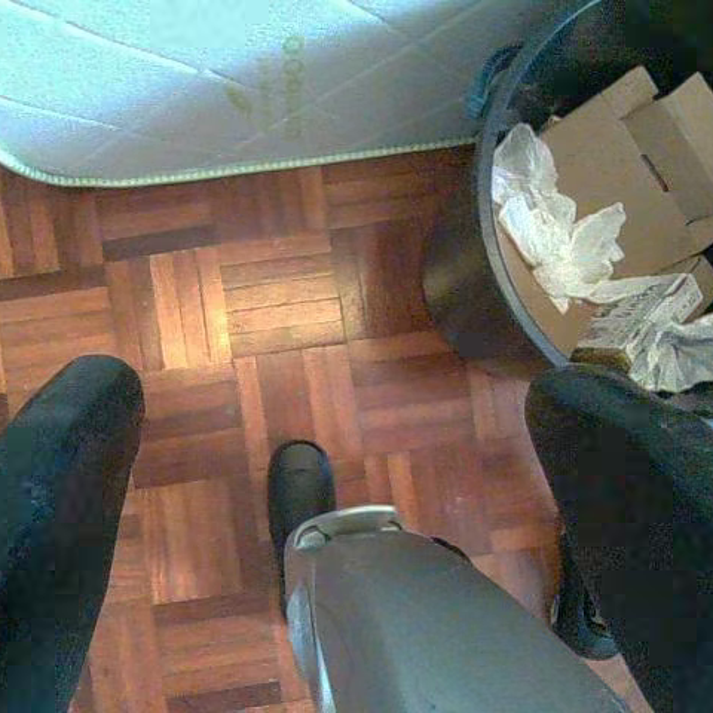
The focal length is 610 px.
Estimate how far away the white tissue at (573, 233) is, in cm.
53.0
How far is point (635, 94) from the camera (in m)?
0.469
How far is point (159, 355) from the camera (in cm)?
64.5
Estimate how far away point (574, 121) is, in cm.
49.0
